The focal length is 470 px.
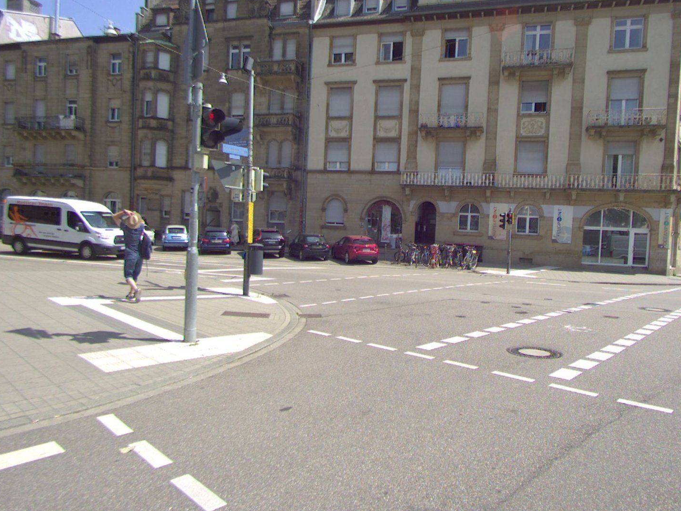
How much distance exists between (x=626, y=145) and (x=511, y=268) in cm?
1120

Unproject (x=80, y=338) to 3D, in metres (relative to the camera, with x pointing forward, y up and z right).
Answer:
(6.65, -1.07, -3.49)

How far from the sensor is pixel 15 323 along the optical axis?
7277mm

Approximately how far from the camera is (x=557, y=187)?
27487 millimetres

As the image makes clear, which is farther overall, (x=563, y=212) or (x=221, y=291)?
(x=563, y=212)

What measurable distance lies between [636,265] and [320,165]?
20889mm

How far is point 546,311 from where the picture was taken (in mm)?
10428

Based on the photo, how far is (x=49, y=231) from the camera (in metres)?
21.0

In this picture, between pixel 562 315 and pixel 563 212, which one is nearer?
pixel 562 315

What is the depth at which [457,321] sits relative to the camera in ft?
29.7

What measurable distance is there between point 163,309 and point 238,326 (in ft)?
6.66

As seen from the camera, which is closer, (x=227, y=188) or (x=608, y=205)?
(x=227, y=188)

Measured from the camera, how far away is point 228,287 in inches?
535

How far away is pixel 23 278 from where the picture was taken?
11.9 m

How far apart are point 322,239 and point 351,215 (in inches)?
234

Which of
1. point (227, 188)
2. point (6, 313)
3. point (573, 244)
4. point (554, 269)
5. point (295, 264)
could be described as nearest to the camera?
point (6, 313)

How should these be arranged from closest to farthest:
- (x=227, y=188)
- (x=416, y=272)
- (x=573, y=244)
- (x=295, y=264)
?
(x=227, y=188), (x=416, y=272), (x=295, y=264), (x=573, y=244)

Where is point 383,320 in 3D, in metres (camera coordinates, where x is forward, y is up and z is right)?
(9.08, -1.20, 0.83)

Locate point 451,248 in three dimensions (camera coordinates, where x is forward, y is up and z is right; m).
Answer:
(26.18, 0.36, 6.21)

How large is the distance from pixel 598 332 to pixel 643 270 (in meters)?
22.7

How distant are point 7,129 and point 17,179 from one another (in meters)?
5.11

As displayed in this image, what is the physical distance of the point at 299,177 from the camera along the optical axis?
3377 centimetres

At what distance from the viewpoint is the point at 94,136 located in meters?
39.7
